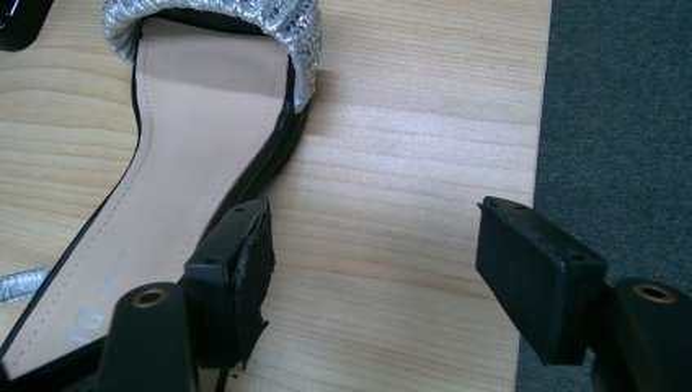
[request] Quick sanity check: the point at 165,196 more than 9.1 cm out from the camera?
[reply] Yes
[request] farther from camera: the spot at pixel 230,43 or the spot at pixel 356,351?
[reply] spot at pixel 230,43
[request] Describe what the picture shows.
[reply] The open black jaws of a gripper are over a pale wooden surface, with a silver-strapped sandal with a beige insole on the left and a dark grey textured area on the right.
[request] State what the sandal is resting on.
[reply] The sandal is on a light wooden surface.
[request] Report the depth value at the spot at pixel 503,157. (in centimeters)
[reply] 15
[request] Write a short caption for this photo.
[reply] A robot gripper reaches toward a sandal with a sparkly silver strap on a wooden tabletop.
